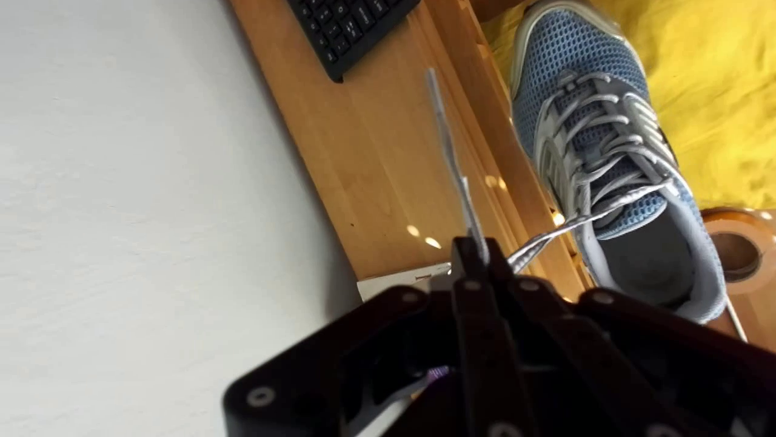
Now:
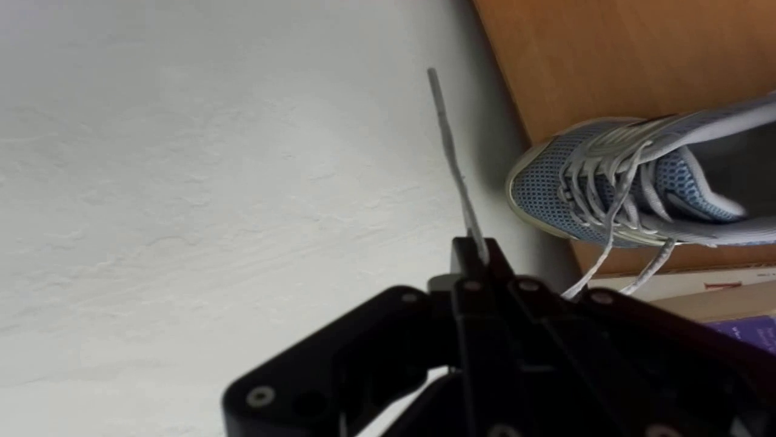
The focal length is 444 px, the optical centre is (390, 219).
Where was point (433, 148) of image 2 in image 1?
[238, 192]
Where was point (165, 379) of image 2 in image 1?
[9, 382]
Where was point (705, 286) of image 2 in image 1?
[416, 278]
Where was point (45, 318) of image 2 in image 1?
out of view
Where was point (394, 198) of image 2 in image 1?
[205, 233]
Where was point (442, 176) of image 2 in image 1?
[246, 213]
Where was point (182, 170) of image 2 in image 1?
[17, 223]
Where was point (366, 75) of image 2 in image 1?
[179, 140]
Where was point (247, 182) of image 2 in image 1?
[75, 229]
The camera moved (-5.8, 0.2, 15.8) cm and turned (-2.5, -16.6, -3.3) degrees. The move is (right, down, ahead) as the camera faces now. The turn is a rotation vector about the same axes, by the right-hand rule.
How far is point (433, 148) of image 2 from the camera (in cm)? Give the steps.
Same point in image 1: (238, 192)
Lens distortion: small
Corrected for the turn = (238, 192) rotated by (2.5, 16.6, 3.3) degrees = (374, 170)
Disparity in x = 374 - 433 = -59 px
Pixels from centre = 374 - 390 = -16 px
Depth = (focal length * move right - pixels from centre * move ahead) / disparity = (444 * (-5.8) - (-16) * 15.8) / (-59) = (-2575.2 - (-252.8)) / (-59) = -2322.4 / (-59) = 39.4 cm
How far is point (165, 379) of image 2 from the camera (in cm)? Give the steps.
Same point in image 1: (9, 382)
Lens distortion: small
Corrected for the turn = (9, 382) rotated by (2.5, 16.6, 3.3) degrees = (189, 320)
Disparity in y = 320 - 379 = -59 px
Pixels from centre = 320 - 219 = 101 px
Depth = (focal length * move down - pixels from centre * move ahead) / disparity = (444 * 0.2 - 101 * 15.8) / (-59) = (88.8 - 1595.8) / (-59) = -1507 / (-59) = 25.5 cm
